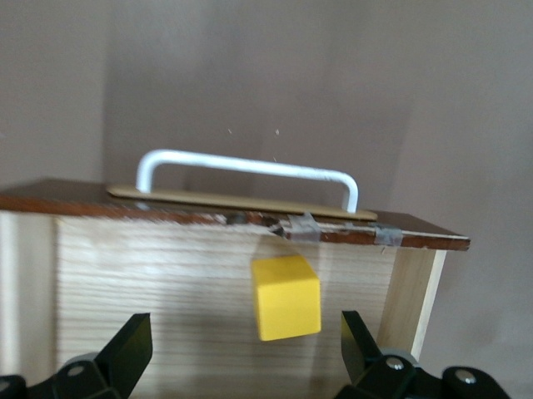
Width-wise, the yellow block at 287,298 comes in at 5.1 cm.
The photo places the handle at 250,165 at a depth of 23.6 cm.
Straight-line distance, the yellow block at 287,298 to the handle at 250,165: 10.3 cm.
